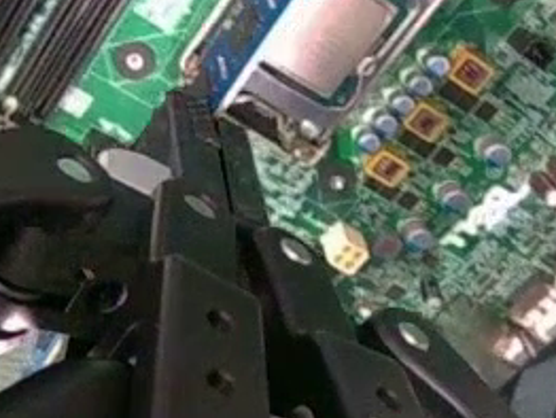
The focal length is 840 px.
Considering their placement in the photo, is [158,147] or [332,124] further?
[332,124]

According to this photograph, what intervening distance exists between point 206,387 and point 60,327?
3.5cm

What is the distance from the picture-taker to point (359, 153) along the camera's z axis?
0.268 metres

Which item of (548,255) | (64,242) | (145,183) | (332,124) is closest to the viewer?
(64,242)

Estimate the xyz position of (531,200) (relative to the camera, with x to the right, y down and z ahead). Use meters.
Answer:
(0.079, -0.003, 0.285)

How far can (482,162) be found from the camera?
0.903 ft

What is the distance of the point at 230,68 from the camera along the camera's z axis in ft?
0.590

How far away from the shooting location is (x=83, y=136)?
0.253m

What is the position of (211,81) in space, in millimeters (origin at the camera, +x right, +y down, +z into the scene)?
(-15, -28, 183)

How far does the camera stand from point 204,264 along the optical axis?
0.372 feet

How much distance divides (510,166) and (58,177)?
0.194 m

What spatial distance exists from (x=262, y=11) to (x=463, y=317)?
0.161 m

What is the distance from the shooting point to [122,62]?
24.2cm

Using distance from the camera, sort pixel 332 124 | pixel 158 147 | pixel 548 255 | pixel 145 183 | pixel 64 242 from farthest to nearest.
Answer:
pixel 548 255 → pixel 332 124 → pixel 158 147 → pixel 145 183 → pixel 64 242

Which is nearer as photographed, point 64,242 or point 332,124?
point 64,242

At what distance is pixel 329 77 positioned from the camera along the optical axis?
246mm

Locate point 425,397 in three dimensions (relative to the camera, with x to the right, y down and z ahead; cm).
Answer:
(2.0, 2.6, 11.9)

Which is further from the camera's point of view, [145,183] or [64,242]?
[145,183]

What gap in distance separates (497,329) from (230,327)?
0.751 feet

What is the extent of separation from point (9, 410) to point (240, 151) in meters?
0.091

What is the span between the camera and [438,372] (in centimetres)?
12.3

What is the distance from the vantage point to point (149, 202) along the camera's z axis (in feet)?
0.427

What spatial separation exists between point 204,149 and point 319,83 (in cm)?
10.1
